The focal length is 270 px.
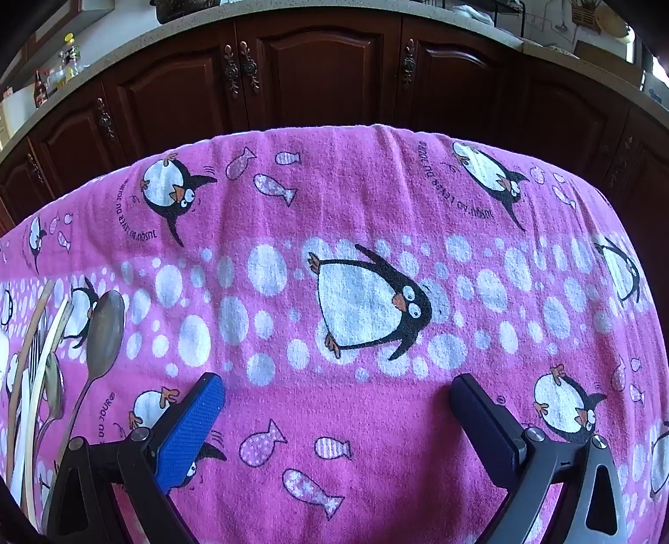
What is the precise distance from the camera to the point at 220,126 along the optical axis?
1.993 ft

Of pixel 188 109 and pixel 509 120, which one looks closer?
pixel 188 109

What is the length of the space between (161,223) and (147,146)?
2.360 feet

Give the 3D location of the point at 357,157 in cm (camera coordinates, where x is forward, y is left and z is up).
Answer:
(13.6, -1.3, 6.2)

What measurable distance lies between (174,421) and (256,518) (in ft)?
0.154

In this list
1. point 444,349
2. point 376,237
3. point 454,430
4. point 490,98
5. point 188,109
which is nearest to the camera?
point 454,430

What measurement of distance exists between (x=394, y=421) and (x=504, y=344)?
0.215 feet

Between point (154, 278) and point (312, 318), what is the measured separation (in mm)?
97

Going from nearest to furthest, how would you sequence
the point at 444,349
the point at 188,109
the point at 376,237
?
the point at 444,349
the point at 376,237
the point at 188,109

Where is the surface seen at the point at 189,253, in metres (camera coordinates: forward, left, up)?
(0.132, 0.079, 0.012)

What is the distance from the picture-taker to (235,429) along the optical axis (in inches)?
3.46

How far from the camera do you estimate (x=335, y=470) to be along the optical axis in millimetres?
78

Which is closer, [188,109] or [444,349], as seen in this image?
[444,349]

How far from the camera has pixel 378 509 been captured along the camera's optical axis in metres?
0.066

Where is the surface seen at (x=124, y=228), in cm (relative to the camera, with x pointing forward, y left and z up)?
(13.3, 13.5, 3.2)

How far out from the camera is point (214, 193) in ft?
0.442

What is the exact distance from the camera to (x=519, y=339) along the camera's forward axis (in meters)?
0.107

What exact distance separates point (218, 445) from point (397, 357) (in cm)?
8.4

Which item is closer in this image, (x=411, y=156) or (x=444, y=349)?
(x=444, y=349)

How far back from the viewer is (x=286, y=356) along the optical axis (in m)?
0.109

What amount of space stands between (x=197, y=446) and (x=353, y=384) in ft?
0.219

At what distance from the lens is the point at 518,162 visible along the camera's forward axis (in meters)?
0.142

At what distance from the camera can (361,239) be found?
0.129 m
